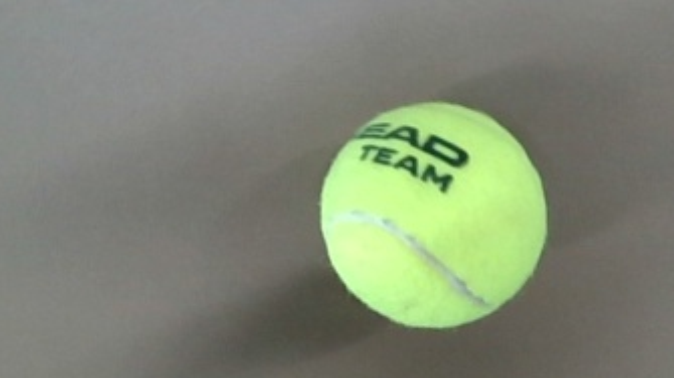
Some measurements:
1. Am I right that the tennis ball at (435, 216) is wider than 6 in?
No
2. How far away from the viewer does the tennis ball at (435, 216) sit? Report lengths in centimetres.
Around 20.4 cm
